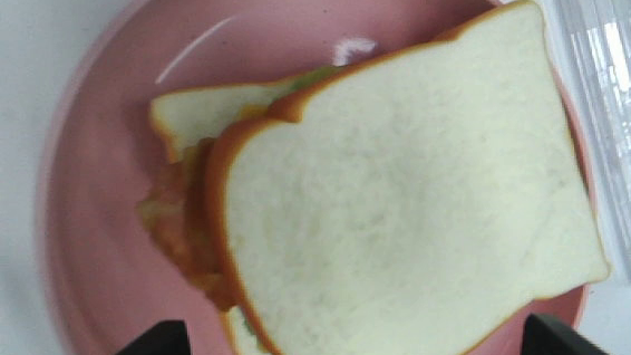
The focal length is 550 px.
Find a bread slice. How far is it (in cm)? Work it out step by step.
Pixel: (387, 224)
Endpoints: (352, 69), (466, 350)
Span in the image = √((466 - 352)² + (350 - 69)²) = 303 px
True span ≈ 9.9 cm
Depth = focal length · true span / span in the image = 550 · 9.9 / 303 = 18.0 cm
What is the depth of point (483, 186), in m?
0.183
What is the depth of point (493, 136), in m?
0.183
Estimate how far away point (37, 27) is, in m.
0.181
